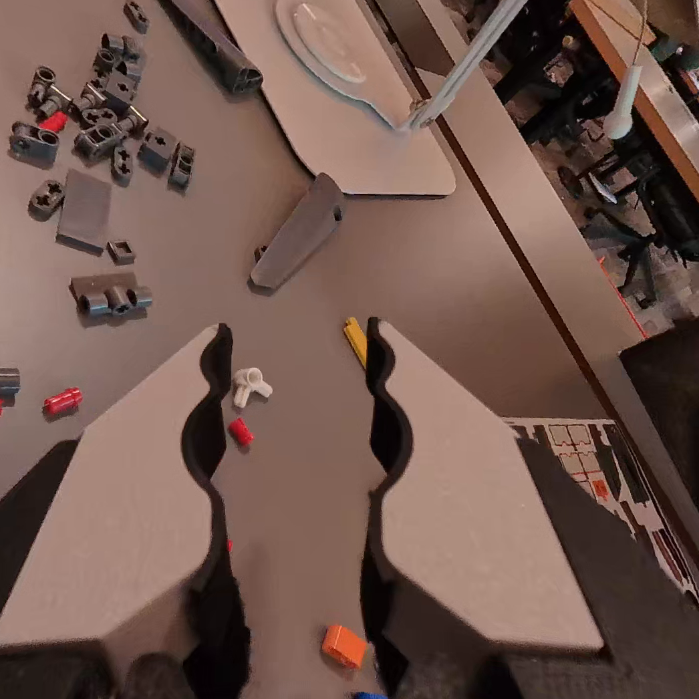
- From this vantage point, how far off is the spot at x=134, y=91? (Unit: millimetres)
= 239
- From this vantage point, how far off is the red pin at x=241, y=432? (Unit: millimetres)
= 190
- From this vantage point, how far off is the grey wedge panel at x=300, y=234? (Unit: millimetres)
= 259
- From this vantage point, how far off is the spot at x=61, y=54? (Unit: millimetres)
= 221
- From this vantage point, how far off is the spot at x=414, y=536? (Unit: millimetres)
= 75
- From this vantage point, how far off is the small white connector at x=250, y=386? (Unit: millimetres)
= 199
